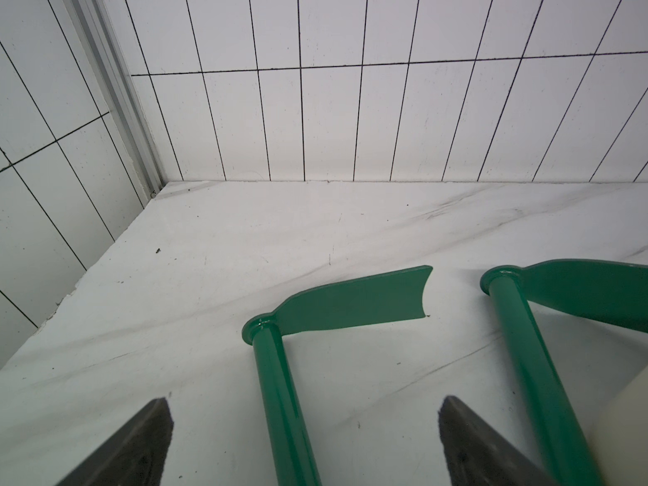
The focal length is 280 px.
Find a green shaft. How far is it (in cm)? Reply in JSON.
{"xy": [294, 461], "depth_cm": 14.5}
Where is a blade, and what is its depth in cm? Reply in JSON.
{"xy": [621, 286], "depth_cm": 19.3}
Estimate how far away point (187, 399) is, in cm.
19.0
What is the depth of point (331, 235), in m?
0.31
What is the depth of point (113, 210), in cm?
38.0
